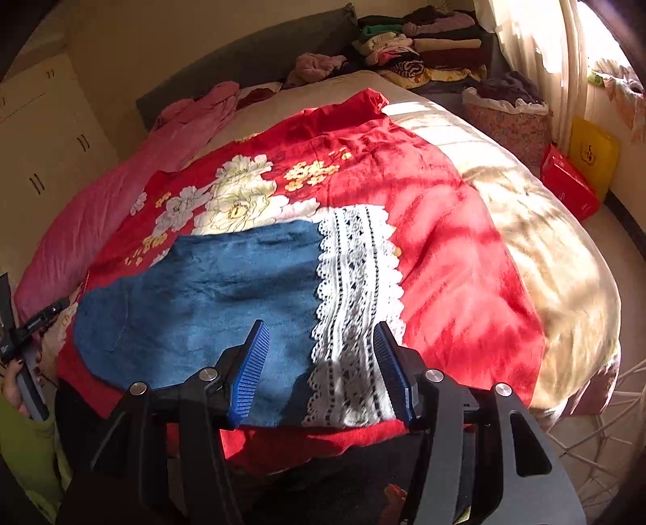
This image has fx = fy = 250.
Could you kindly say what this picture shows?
It shows a bedroom where a gripper is positioned over fabric laid out on a bed, with stacks of folded clothes in the background.

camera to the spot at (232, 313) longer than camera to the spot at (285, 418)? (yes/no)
yes

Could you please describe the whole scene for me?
A blue cloth garment with a wide white lace trim lies on a red floral cover spread over a bed. Folded clothes are piled near the head of the bed, with a fabric basket and red and yellow bags beside it. Two black gripper jaws with blue pads reach in from the bottom, and part of another gripper shows at the left edge.

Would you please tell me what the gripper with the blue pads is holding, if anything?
It doesn't appear to be holding anything.

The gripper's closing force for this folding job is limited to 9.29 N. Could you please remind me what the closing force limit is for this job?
9.29 N

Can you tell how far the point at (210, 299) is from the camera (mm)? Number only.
254

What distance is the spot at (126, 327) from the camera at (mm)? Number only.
271

